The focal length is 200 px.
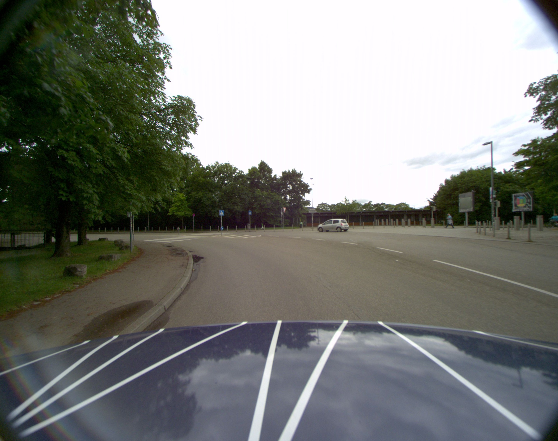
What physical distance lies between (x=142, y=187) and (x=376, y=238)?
14.8m

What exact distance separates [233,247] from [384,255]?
8.96m

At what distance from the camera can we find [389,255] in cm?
802

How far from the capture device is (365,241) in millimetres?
12628

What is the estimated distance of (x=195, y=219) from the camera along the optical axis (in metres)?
44.3

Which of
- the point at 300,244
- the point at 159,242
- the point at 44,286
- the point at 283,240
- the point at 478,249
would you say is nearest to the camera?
the point at 44,286

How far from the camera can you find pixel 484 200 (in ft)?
112

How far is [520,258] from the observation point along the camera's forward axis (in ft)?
21.6

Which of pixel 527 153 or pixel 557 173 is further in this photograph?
pixel 527 153

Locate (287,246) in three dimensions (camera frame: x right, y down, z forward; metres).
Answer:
(0.46, 1.47, 12.23)

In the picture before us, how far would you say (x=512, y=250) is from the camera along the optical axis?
806cm

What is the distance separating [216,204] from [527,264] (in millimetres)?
34071

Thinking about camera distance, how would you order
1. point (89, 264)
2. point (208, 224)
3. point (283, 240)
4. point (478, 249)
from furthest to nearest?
point (208, 224)
point (283, 240)
point (478, 249)
point (89, 264)

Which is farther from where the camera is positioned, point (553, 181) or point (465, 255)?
point (553, 181)

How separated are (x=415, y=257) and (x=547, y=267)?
9.91 ft

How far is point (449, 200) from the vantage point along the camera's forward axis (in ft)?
126

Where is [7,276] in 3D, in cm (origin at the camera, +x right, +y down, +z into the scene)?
(-799, 156, 574)

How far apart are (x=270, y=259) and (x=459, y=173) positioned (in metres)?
46.0

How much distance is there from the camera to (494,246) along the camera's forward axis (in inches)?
366

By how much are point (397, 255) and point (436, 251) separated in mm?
2049

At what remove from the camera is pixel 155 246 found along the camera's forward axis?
587 inches

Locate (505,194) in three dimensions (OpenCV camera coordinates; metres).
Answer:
(37.59, -4.74, 32.72)

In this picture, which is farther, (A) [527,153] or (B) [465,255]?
(A) [527,153]
